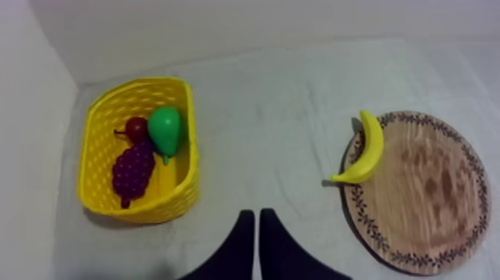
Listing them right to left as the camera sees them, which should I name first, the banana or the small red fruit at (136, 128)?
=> The banana.
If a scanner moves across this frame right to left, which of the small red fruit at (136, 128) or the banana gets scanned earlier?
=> The banana.
